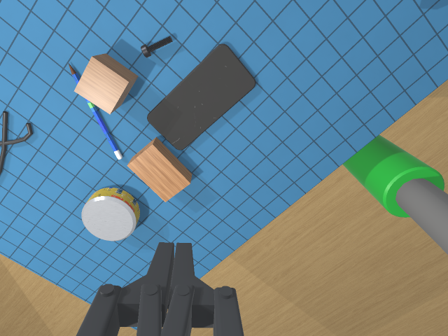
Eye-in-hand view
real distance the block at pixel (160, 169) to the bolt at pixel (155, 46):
16.3 cm.
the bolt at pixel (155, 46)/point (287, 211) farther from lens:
Point (287, 211).
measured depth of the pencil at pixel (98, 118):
39.8 cm.
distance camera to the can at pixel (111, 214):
43.4 cm.
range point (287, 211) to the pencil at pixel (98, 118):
117.0 cm.
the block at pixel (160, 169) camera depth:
40.9 cm.
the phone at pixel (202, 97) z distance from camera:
39.0 cm.
